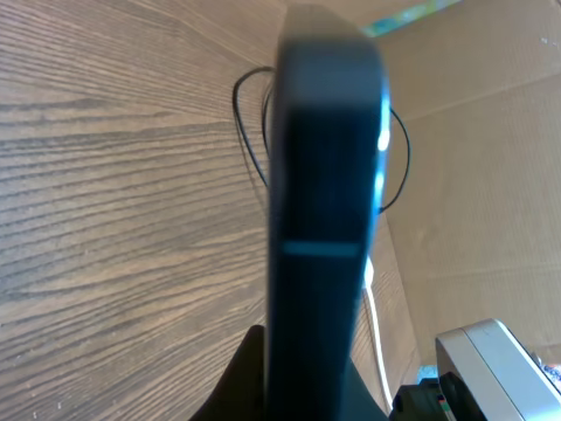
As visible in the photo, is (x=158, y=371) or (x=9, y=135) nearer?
(x=9, y=135)

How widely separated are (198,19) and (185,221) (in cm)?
23.4

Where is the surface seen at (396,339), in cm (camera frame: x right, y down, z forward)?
(24.7, 27.5, 80.7)

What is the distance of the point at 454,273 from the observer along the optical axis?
90.4 cm

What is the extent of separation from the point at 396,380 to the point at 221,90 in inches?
25.39

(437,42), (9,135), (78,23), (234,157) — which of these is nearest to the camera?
(9,135)

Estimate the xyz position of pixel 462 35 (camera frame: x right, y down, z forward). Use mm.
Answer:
(399, -384, 832)

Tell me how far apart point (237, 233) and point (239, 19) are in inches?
11.63

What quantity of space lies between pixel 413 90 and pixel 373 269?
1.435 feet

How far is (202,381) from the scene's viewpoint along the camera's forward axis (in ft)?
0.999

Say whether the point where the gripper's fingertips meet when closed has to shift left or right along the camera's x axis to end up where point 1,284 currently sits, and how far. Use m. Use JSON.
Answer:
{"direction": "left", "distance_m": 0.145}

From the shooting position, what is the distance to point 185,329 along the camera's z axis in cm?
30.1

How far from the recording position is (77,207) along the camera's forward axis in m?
0.243

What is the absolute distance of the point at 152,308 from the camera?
0.911 feet

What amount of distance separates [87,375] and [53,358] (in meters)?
0.024

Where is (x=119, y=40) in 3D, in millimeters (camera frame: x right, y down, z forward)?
(-131, -139, 307)

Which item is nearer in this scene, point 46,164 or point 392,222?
point 46,164

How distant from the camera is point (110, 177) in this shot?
0.889ft

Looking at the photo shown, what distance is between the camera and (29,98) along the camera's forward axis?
0.232 m

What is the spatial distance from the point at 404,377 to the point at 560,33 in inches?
30.17

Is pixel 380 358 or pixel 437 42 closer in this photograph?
pixel 380 358

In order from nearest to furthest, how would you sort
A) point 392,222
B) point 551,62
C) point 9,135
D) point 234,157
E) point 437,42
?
point 9,135, point 234,157, point 551,62, point 437,42, point 392,222

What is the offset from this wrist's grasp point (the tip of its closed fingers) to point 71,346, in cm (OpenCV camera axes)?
(-12.1, 4.6, 12.6)

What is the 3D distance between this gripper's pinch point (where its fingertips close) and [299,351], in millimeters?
43

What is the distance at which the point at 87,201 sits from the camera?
0.250m

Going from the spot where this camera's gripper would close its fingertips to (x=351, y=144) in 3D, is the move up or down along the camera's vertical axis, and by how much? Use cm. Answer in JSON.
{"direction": "up", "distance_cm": 4.1}

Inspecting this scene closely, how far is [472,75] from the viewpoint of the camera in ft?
2.732
